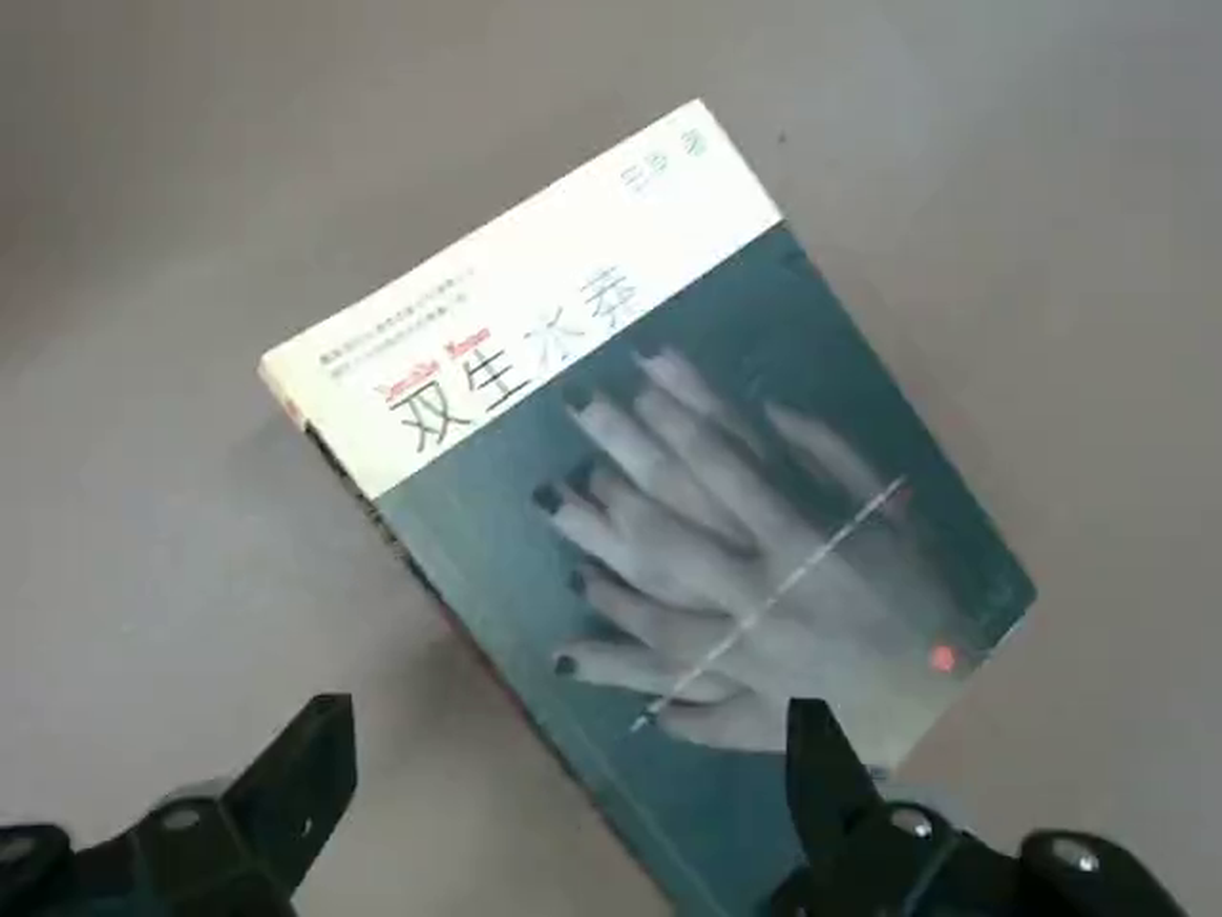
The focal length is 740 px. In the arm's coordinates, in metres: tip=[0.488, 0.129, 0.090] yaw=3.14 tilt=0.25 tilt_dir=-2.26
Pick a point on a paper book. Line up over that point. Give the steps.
Paper book: pixel (688, 478)
Where the gripper would land: (558, 661)
Error right in the image ≈ 0.042 m
Error up in the image ≈ 0.052 m
Image right, in the arm's axes = (cos(yaw), sin(yaw)) = (cos(3.14), sin(3.14)) = (-1.000, 0.002)
Image up, in the arm's axes = (-sin(yaw), cos(yaw)) = (-0.002, -1.000)
Move = error right · image right + error up · image up = 0.042 · (-1.000, 0.002) + 0.052 · (-0.002, -1.000) = (-0.042, -0.052) m
Target = tip + move = (0.488, 0.129) + (-0.042, -0.052) = (0.446, 0.077) m
Distance to move = √((-0.042)² + (-0.052)²) = 0.067 m
Lined up to begin with (within 0.02 m)? 0.067 ≥ 0.02, so no
